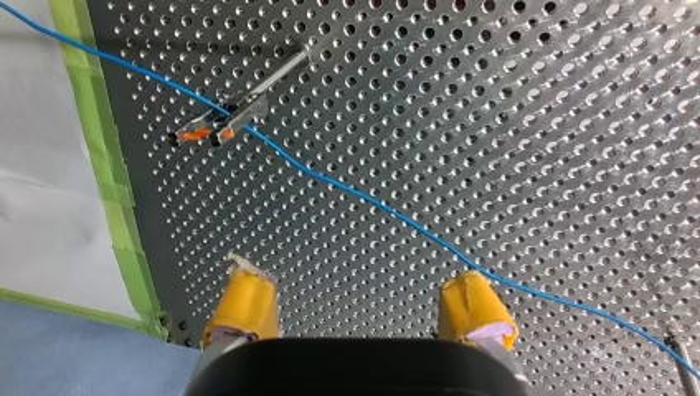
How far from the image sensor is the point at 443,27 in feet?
1.179

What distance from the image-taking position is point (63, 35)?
451mm

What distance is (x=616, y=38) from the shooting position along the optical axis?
33.3cm

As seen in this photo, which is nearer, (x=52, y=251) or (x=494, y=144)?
(x=494, y=144)

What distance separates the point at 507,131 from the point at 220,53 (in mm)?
244

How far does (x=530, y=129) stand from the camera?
1.252 feet

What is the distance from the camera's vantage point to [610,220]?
0.404 metres

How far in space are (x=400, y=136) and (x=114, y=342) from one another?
628 millimetres

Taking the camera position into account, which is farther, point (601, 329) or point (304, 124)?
point (601, 329)

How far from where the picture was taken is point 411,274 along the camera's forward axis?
0.492 metres

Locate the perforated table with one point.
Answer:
[535, 124]

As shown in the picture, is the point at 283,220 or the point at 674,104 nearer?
the point at 674,104

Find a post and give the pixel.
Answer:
(215, 124)

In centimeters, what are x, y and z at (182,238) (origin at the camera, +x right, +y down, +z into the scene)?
(-18.9, 2.9, 55.4)

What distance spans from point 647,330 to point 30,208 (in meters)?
0.692

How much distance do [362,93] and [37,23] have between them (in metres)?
0.308

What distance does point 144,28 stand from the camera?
42.7 cm

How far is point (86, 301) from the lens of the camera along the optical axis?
0.682m

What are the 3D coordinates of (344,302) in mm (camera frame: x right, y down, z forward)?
(-8, 98, 539)

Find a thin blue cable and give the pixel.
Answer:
[365,197]
